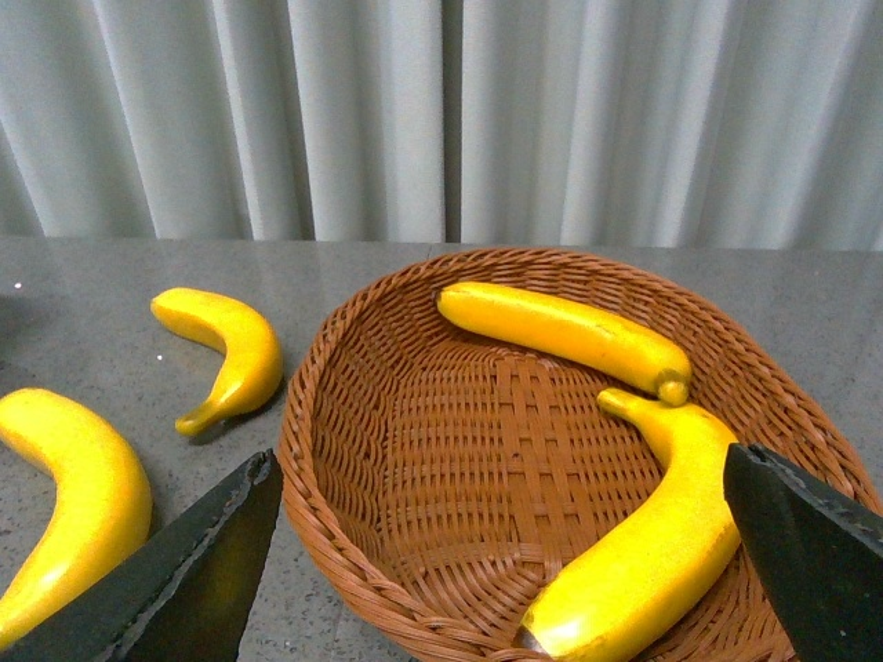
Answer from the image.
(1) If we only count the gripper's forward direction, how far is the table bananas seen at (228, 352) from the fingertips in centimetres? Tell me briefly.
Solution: 24.3 centimeters.
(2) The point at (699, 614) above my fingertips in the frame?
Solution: No.
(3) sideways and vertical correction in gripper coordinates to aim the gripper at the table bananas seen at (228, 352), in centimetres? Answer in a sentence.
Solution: It's 15.5 centimeters to the left and 12.7 centimeters down in the gripper's frame.
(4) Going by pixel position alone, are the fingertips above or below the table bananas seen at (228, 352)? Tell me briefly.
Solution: The fingertips appear below the table bananas seen at (228, 352) in the shot.
